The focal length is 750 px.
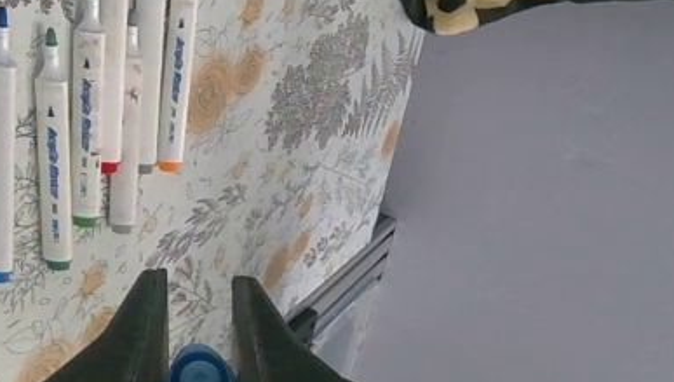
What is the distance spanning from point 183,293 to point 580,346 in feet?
1.741

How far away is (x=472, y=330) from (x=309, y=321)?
270 millimetres

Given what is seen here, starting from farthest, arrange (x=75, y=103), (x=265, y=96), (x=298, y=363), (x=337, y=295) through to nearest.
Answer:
(x=337, y=295) > (x=265, y=96) > (x=75, y=103) > (x=298, y=363)

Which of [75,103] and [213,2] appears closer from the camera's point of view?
[75,103]

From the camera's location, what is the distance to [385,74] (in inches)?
26.32

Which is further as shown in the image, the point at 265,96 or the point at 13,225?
the point at 265,96

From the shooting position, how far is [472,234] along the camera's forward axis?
851mm

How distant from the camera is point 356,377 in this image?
98.6 centimetres

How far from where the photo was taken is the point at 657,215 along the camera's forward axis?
76.7cm

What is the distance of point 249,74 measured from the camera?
440 mm

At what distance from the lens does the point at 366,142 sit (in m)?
0.691

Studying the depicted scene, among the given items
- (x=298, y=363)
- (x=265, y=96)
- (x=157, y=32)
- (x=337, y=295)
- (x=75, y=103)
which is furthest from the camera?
(x=337, y=295)

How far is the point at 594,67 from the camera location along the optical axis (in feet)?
2.426

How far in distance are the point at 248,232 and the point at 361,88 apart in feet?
0.579

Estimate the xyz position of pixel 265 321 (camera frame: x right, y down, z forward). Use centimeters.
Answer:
(-1.1, 1.9, 11.0)

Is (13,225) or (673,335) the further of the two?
(673,335)

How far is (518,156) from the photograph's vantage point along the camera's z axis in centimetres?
79.8

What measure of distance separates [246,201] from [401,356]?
505mm

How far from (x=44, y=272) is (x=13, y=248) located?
0.153 feet

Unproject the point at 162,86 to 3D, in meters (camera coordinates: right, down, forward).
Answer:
(-0.086, -0.051, 0.358)

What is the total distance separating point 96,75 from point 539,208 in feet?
1.968

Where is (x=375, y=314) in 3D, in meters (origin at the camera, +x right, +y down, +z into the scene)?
(0.043, 0.151, 0.938)

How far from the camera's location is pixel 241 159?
470mm
